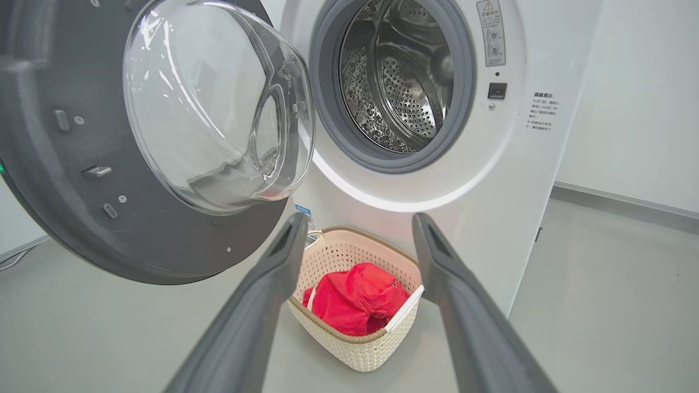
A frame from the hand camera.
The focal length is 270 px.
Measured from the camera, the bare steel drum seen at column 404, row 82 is 15 inches away.
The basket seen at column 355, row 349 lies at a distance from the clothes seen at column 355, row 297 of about 3 inches.
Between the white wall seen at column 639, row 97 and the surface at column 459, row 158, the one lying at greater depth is the white wall seen at column 639, row 97.
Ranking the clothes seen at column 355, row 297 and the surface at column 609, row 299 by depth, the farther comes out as the surface at column 609, row 299.
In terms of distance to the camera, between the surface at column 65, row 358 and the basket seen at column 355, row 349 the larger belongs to the surface at column 65, row 358.
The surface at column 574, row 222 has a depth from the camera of 27 inches.
